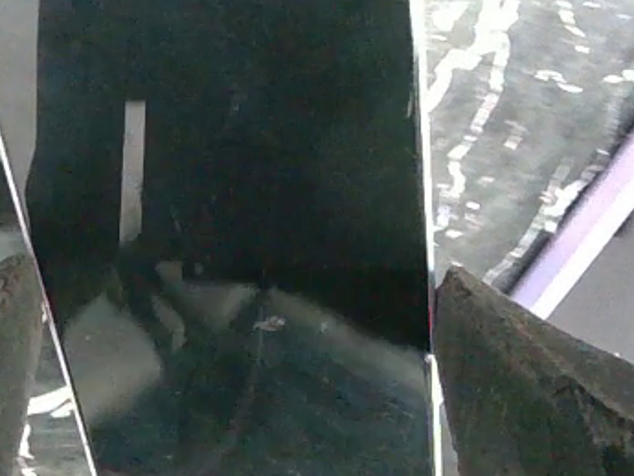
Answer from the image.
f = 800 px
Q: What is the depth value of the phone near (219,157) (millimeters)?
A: 130
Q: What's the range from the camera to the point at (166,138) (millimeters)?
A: 128
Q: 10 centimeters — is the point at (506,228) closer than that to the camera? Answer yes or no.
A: no
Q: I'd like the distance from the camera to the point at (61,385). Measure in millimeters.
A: 188
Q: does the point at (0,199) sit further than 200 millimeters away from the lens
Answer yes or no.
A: no
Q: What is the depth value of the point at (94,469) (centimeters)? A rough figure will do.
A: 16
